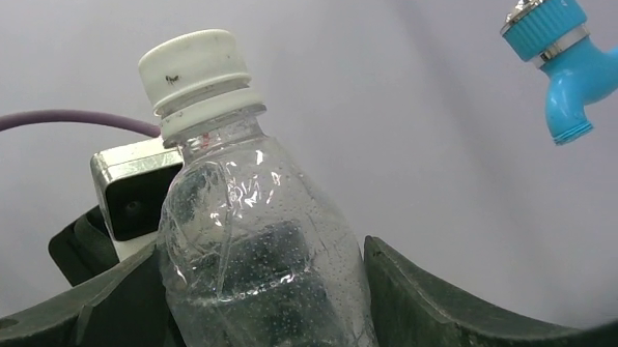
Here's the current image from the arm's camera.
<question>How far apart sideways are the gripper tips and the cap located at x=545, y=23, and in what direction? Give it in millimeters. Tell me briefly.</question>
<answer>Maybe 147 mm right.</answer>
